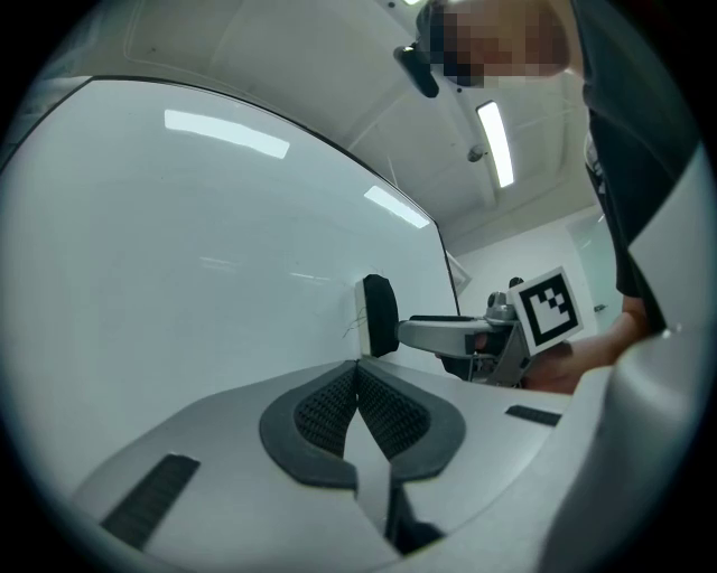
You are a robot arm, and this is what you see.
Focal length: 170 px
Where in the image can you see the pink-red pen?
can't see any pink-red pen
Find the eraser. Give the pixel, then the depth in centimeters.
379,318, 23.0 cm
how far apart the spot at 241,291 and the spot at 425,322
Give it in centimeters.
19.8 cm
